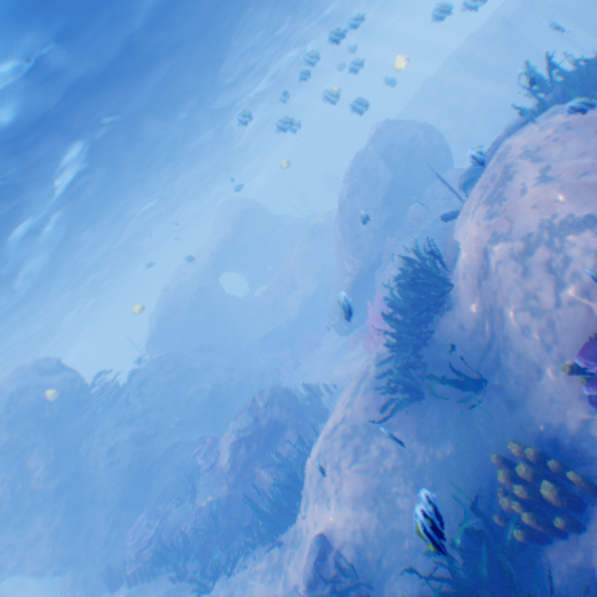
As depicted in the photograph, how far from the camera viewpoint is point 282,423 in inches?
663

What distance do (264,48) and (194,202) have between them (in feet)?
66.2

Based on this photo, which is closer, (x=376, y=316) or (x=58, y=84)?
(x=58, y=84)

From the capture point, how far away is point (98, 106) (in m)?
15.3

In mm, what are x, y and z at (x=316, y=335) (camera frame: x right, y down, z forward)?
(849, 1799, 28925)

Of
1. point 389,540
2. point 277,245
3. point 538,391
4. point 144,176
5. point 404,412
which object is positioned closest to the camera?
point 538,391

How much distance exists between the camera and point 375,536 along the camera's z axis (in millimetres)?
9974

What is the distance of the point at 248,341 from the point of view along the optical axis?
30382 mm

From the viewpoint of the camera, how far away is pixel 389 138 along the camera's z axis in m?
24.2

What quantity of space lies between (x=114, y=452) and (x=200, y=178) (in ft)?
73.2

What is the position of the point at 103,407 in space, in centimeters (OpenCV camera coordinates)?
(-825, 440, 2184)

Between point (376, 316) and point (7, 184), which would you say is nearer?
point (7, 184)

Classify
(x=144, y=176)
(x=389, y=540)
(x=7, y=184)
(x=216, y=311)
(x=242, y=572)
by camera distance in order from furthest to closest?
(x=216, y=311) > (x=144, y=176) > (x=7, y=184) > (x=242, y=572) > (x=389, y=540)

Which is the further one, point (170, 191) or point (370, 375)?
point (170, 191)

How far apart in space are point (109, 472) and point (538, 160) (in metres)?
17.8

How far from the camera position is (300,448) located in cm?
1468

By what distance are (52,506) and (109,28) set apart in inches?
654

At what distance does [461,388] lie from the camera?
9.78 metres

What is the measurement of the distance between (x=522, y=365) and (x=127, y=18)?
12392 millimetres

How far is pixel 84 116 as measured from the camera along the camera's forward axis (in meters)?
15.0

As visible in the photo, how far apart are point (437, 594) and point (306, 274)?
25749 millimetres

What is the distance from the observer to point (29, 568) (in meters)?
20.1

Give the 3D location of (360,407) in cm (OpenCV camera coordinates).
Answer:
(129, 223, 1168)
